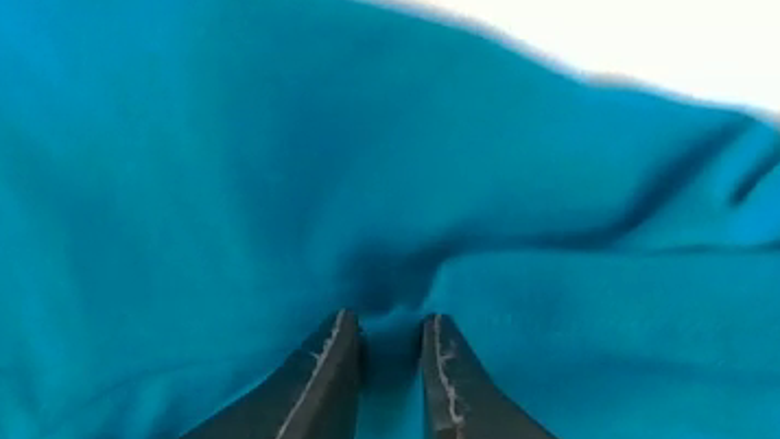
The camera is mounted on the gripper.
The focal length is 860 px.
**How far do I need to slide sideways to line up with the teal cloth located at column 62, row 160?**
6.3 cm to the left.

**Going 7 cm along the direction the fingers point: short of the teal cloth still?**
No.

